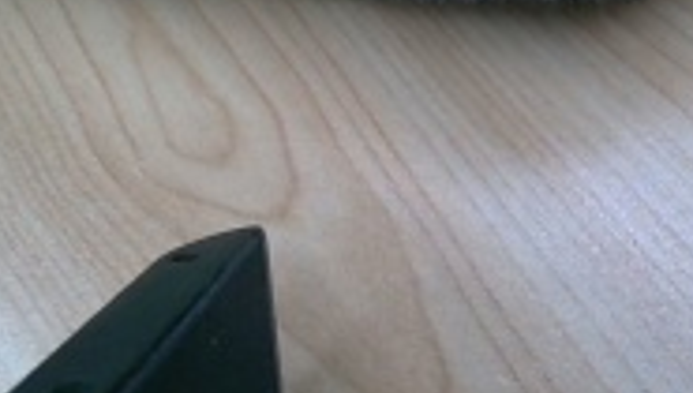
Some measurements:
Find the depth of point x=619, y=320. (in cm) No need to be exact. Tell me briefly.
Point x=619, y=320 is at a depth of 10 centimeters.
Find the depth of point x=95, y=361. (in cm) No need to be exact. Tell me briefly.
Point x=95, y=361 is at a depth of 7 centimeters.
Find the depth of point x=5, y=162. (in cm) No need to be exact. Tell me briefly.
Point x=5, y=162 is at a depth of 13 centimeters.
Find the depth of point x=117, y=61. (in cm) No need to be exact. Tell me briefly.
Point x=117, y=61 is at a depth of 14 centimeters.
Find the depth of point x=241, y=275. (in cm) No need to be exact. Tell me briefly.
Point x=241, y=275 is at a depth of 8 centimeters.
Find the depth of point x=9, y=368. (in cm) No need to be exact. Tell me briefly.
Point x=9, y=368 is at a depth of 11 centimeters.
